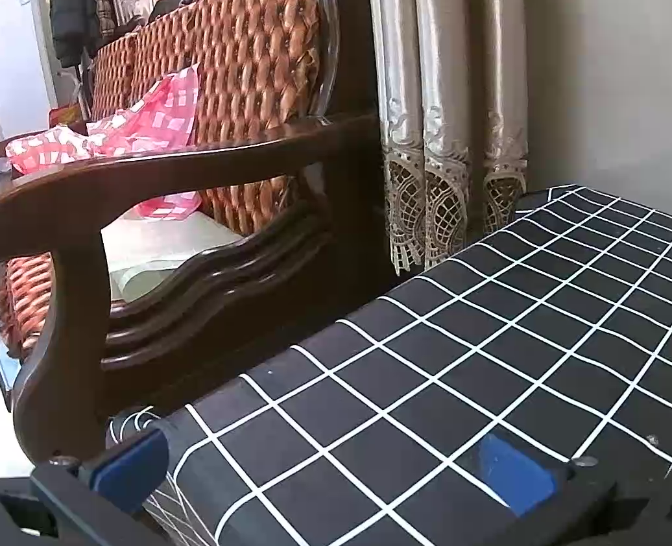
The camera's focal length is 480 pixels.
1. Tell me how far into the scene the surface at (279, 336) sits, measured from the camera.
667 mm
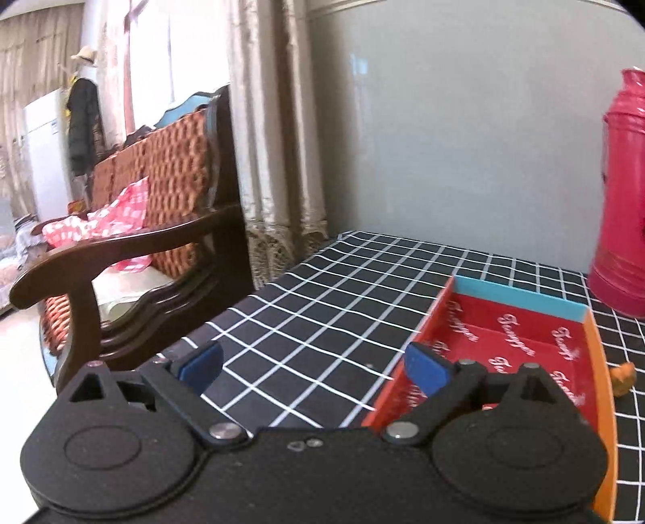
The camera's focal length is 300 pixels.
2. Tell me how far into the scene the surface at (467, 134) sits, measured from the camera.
449 mm
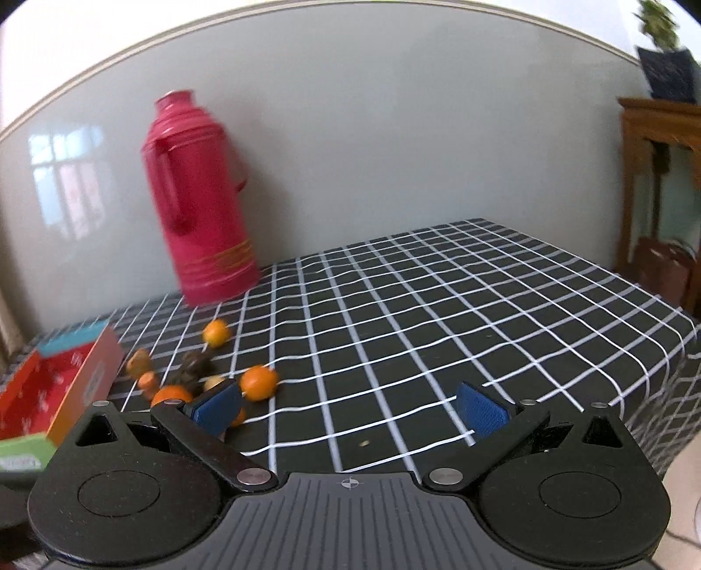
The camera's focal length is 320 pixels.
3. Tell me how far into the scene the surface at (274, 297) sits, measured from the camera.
483 mm
